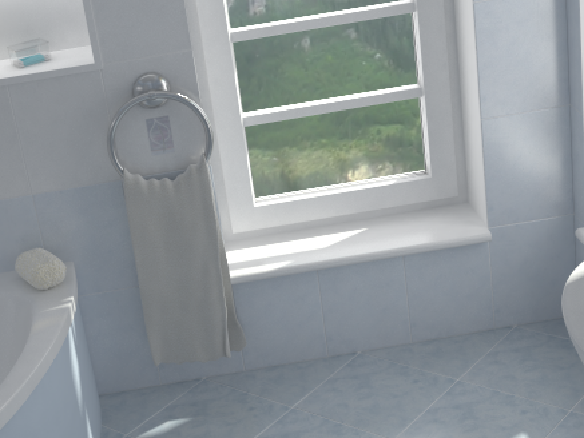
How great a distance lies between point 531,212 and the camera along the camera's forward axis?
3.47 meters

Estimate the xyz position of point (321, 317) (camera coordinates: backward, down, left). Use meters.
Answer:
(-3.51, 0.29, -0.08)

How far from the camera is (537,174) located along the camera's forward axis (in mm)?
3428

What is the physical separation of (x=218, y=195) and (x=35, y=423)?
1009 mm

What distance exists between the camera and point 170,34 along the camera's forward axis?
3127 millimetres

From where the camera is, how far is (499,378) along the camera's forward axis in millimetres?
3357

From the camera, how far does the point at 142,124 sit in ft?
10.5

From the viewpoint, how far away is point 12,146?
319cm

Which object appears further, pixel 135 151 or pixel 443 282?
pixel 443 282

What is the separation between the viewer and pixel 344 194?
11.7ft

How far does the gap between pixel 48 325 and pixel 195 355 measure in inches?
22.1

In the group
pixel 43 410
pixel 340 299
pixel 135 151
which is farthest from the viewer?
pixel 340 299

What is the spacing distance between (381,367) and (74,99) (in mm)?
1178

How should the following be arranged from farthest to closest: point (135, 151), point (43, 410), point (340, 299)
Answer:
point (340, 299) → point (135, 151) → point (43, 410)

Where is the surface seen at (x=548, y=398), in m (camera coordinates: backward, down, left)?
(-3.24, 0.48, -0.68)

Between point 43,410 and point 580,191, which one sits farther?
point 580,191

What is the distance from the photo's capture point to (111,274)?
337cm

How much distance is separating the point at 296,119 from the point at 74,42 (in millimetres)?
683

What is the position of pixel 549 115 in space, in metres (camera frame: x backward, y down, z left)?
(-3.36, -0.29, -0.72)

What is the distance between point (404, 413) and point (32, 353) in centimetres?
103

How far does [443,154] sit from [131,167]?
0.95m

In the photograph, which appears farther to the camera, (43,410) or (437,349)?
(437,349)

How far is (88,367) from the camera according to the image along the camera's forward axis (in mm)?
3294
